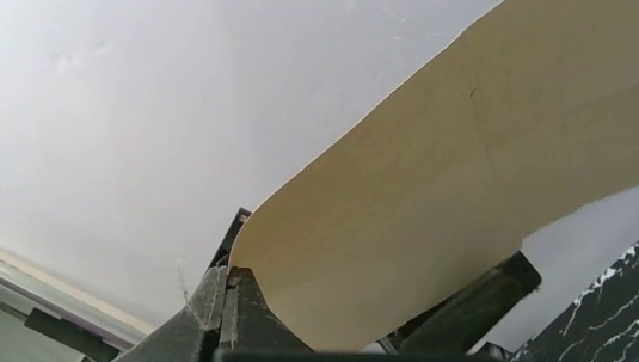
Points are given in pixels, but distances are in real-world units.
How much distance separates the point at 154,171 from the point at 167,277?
7.15 inches

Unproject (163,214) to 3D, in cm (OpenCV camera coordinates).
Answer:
(-23.0, 4.9, 73.7)

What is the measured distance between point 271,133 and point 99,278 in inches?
15.59

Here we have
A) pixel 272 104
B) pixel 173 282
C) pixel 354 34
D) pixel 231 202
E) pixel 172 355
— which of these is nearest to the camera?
pixel 172 355

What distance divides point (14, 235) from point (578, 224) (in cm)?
82.3

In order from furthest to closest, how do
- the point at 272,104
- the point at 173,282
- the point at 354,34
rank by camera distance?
the point at 173,282
the point at 272,104
the point at 354,34

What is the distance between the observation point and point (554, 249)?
2.248ft

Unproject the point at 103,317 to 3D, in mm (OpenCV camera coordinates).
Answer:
(-358, 225, 809)

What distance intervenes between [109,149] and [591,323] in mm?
642

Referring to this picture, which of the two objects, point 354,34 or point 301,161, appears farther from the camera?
point 301,161

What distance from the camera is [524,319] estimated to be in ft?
2.36

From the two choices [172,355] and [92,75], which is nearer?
[172,355]

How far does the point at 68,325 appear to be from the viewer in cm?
88.9

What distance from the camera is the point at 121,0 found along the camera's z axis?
0.62 m

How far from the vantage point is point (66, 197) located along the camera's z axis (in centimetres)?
74.7

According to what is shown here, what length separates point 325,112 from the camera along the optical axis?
647mm

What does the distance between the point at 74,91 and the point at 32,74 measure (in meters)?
0.06

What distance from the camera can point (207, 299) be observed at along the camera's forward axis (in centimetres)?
11.0

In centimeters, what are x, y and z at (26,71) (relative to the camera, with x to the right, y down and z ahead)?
(-39.9, -15.1, 67.1)

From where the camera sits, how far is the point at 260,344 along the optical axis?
0.09 meters

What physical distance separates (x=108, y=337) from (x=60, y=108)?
14.96 inches

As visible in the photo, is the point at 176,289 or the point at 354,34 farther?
the point at 176,289

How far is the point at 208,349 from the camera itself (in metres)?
0.08
